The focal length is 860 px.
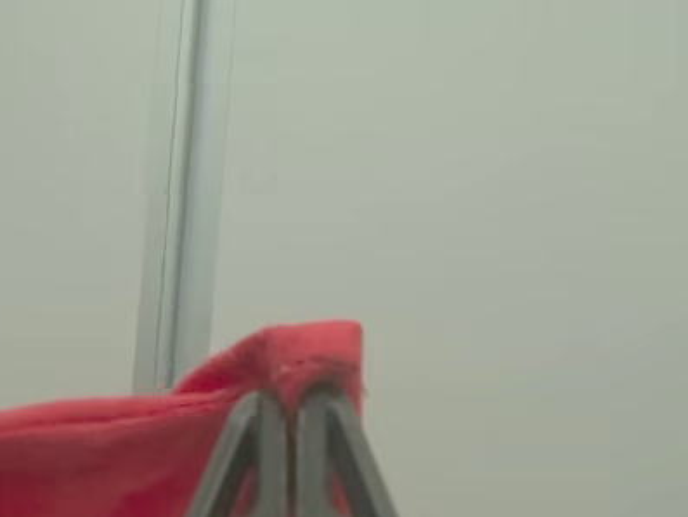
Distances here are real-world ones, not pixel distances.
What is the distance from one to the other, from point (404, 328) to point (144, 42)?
1.108 feet

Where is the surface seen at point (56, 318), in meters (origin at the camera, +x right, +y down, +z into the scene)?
(-0.250, 0.052, 0.722)

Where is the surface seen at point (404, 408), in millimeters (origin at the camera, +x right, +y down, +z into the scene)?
(48, 122, 691)

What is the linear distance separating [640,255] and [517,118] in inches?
5.80

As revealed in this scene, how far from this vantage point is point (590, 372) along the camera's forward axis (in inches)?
26.91

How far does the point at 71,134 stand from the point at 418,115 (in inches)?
11.84

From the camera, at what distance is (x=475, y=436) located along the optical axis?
2.239ft

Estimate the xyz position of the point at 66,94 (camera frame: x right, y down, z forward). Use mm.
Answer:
(-246, -144, 754)

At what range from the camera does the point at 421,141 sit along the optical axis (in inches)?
28.57

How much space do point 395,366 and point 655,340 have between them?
202 millimetres

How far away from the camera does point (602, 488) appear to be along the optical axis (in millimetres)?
668

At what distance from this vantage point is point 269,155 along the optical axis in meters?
0.73

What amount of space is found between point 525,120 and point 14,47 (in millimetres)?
451

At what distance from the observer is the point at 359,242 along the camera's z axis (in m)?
0.72

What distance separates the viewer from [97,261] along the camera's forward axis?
0.73m

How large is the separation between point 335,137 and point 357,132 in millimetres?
19

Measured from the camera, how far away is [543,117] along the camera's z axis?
2.360ft

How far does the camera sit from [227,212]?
0.73 m
